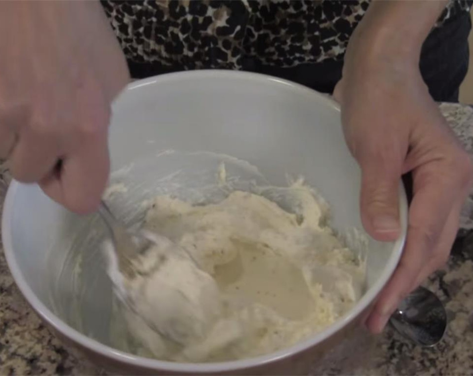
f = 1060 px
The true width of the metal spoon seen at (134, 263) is 1.8 inches.
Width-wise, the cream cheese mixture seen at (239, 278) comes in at 5.9 inches.
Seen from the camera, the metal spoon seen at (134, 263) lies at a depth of 24.7 inches.
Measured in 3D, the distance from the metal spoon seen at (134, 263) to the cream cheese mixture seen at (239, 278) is 2.7 inches.
